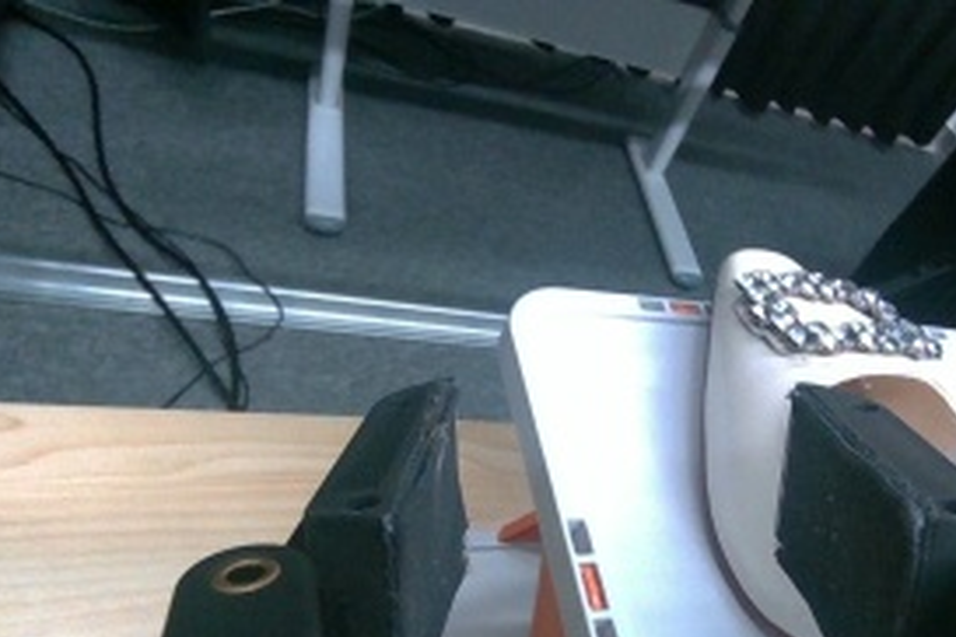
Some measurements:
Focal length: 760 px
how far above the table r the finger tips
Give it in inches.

9.5

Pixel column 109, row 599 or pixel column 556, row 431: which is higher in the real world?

pixel column 556, row 431

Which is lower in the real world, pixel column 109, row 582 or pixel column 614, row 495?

pixel column 109, row 582

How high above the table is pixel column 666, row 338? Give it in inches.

6.7

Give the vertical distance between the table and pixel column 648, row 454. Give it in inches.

6.6

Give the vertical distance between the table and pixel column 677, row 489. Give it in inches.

6.6

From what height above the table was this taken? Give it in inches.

12.6

